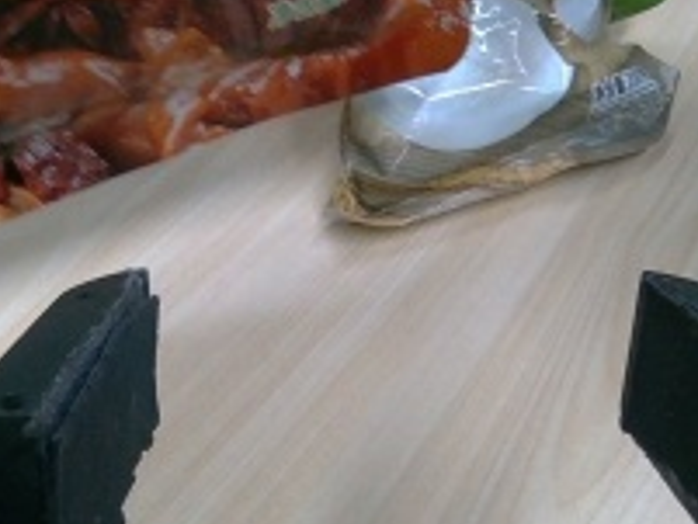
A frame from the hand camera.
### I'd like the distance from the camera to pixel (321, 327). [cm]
Pixel (321, 327) sits 22.4 centimetres from the camera.

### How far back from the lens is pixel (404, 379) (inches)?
The distance from the camera to pixel (404, 379) is 8.5 inches.

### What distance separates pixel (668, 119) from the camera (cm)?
The depth of pixel (668, 119) is 28.4 centimetres.

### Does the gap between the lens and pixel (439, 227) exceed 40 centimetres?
No

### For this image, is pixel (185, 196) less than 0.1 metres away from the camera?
No

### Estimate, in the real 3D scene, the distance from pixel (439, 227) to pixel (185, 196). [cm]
The actual distance between pixel (439, 227) and pixel (185, 196) is close to 8.5 centimetres.

